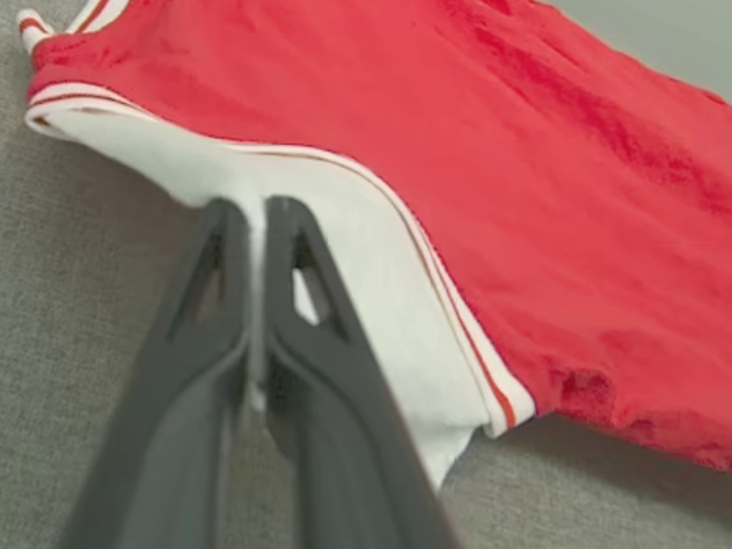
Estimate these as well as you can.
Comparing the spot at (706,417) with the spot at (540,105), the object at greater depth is the spot at (540,105).
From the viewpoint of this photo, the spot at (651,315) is 310 mm away.
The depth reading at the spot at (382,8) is 366 mm.
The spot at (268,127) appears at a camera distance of 252 mm.
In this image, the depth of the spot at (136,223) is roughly 227 mm.
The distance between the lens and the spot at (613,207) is 346 mm.
